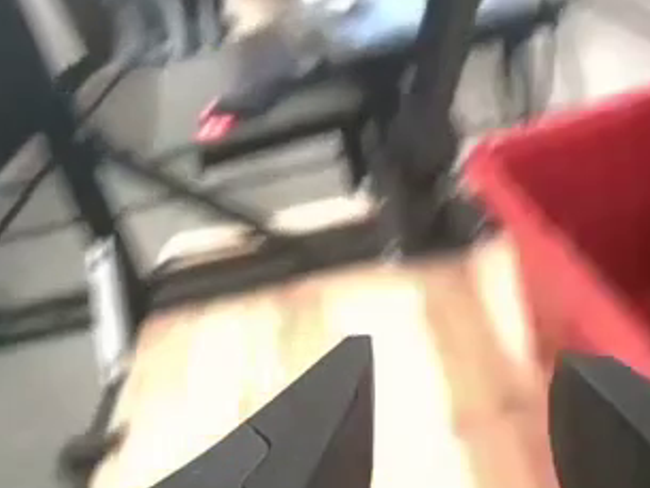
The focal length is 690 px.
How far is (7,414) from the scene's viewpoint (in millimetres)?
2180

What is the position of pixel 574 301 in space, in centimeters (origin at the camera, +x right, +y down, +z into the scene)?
(13.8, 3.2, 36.9)

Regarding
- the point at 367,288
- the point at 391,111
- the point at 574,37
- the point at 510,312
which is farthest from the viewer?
the point at 574,37

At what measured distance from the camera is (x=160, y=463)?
0.64 meters

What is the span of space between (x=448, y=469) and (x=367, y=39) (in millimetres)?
786

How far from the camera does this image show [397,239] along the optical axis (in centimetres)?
82.1

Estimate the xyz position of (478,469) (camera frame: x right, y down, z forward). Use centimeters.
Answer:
(12.3, 17.9, 53.8)

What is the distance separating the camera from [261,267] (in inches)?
33.65

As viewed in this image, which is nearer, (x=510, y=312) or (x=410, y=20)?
(x=510, y=312)

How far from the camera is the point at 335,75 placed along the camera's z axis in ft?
4.00

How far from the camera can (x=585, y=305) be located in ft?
1.19

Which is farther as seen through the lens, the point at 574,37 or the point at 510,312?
the point at 574,37

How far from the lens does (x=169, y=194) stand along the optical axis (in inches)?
30.88

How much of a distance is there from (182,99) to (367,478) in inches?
52.30

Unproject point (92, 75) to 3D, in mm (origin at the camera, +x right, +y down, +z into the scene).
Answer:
(-1621, -1190, 5034)

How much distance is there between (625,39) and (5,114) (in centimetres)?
346.0

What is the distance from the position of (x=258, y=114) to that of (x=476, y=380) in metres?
0.70

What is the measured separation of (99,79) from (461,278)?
15.902 ft

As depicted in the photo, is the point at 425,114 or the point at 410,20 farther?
the point at 410,20

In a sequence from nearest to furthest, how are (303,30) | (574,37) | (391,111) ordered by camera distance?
(391,111) → (303,30) → (574,37)

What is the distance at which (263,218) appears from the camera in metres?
0.81

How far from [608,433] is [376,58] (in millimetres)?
1091

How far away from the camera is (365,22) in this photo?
1.22 m
